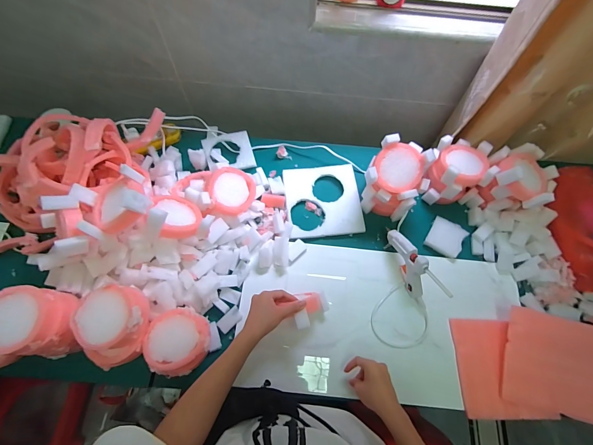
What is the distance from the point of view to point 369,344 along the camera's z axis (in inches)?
24.48

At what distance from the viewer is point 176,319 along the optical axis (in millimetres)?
535

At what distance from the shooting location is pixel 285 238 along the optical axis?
0.666 metres

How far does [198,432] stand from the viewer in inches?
14.88

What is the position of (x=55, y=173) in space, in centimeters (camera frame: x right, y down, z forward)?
(-52.7, -10.7, 67.4)

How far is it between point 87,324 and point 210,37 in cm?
65.7

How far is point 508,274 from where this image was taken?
2.233 feet

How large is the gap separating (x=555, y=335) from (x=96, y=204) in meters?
0.902

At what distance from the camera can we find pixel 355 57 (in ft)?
2.403

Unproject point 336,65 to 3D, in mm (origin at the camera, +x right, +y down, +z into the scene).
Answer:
(98, -384, 757)

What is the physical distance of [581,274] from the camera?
0.644 m

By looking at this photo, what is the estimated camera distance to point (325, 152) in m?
0.795

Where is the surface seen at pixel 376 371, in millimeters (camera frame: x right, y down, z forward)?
(134, 250, 519)

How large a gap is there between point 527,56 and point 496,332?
522 millimetres

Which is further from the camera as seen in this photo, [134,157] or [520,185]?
[134,157]

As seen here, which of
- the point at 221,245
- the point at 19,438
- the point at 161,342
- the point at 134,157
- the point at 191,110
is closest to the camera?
the point at 161,342

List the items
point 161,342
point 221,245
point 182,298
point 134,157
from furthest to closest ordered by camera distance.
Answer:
point 134,157
point 221,245
point 182,298
point 161,342

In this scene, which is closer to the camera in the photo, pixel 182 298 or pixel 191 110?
pixel 182 298

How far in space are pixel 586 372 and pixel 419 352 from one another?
30.0 centimetres

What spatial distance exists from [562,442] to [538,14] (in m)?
1.513

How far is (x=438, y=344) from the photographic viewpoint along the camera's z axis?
0.628 metres

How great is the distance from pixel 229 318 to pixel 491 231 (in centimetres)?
61.2

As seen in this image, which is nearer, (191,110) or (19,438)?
(191,110)
